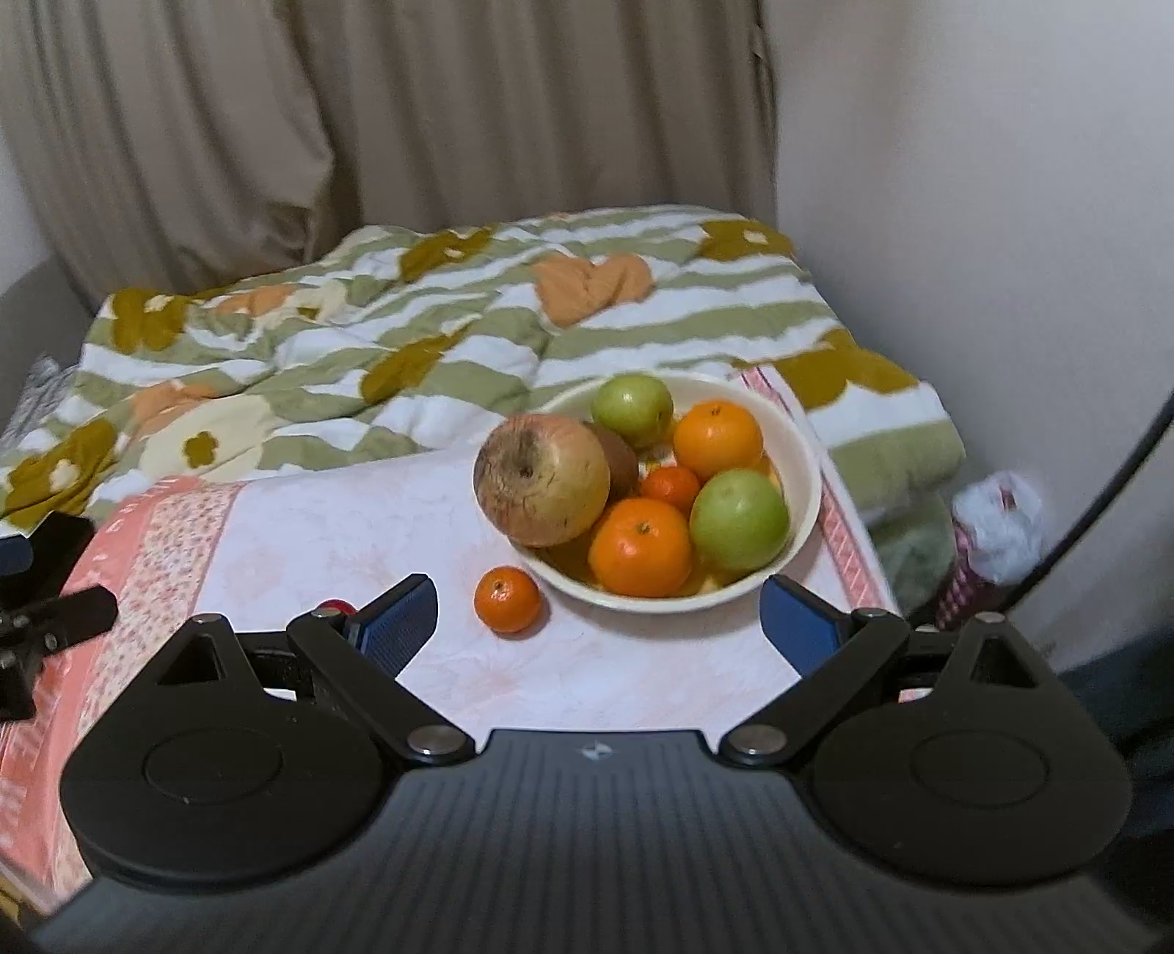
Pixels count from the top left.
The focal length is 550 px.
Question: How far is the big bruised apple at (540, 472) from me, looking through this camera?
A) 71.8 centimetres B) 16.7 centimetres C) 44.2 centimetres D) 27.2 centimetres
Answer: D)

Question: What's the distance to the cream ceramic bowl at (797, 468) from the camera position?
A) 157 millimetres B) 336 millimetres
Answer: B)

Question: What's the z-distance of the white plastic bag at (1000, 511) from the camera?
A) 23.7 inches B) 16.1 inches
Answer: A)

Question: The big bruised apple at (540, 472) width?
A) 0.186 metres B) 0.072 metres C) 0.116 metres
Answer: B)

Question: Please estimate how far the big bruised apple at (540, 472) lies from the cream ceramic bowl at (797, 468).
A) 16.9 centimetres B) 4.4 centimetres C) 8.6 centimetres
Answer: A)

